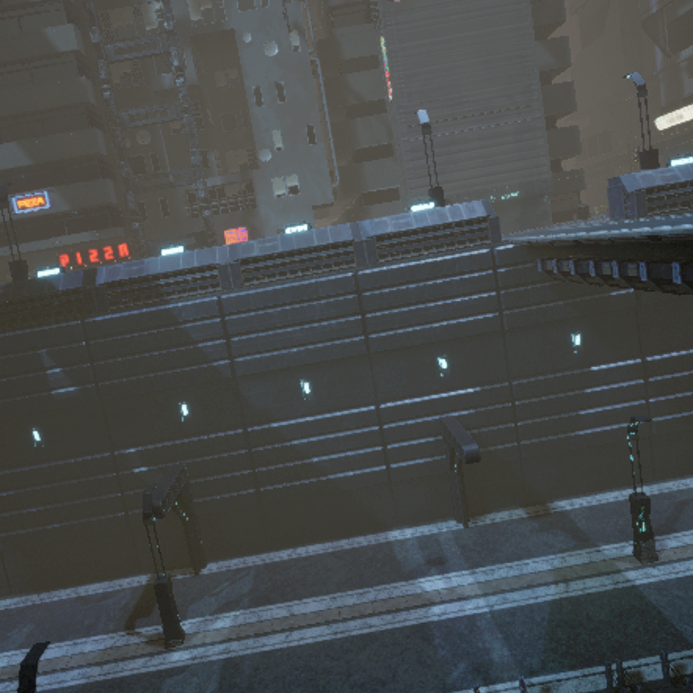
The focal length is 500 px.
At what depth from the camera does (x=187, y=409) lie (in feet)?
73.0

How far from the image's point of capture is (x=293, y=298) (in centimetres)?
2149

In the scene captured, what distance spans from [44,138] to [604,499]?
117ft

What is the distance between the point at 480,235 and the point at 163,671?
67.0 ft

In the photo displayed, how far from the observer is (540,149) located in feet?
104

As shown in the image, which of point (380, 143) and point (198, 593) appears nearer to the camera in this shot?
point (198, 593)

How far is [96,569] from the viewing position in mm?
23431

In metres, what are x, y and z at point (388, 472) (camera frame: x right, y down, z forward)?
(1.82, 5.59, 23.34)

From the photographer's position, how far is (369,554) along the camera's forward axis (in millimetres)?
22424

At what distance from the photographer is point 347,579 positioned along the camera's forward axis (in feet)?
69.0

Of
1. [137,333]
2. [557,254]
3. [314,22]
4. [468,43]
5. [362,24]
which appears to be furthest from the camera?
[314,22]

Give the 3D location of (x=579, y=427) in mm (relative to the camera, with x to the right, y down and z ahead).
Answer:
(10410, 3505, 23442)

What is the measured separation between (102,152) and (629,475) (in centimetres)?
3323

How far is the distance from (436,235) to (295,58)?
1806 cm

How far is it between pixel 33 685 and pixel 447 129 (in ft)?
105

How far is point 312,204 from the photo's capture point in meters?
32.9

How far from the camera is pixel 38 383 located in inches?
844

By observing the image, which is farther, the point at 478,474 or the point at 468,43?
the point at 468,43

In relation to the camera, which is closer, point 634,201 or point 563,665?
point 563,665

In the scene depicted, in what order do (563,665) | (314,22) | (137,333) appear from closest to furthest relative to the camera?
(563,665) < (137,333) < (314,22)

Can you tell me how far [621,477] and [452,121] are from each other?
22190 millimetres

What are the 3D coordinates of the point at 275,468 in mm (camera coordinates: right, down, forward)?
(-3242, 5332, 22865)

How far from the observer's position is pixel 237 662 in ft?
58.1
